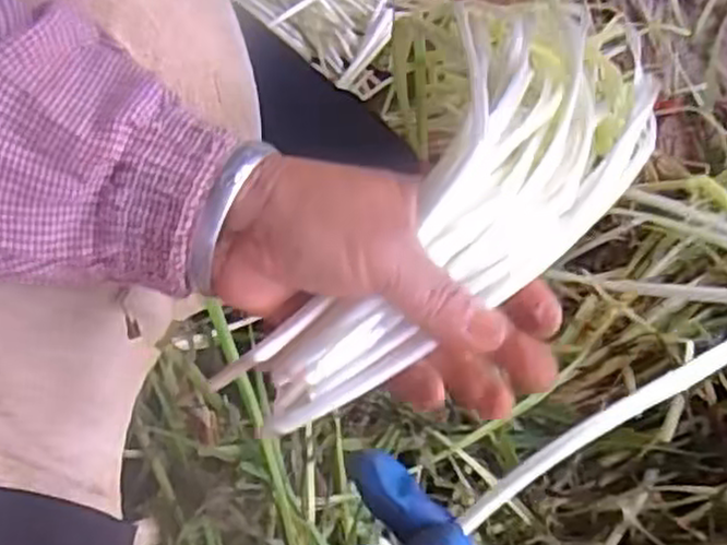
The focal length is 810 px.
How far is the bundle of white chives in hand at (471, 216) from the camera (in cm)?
31.0
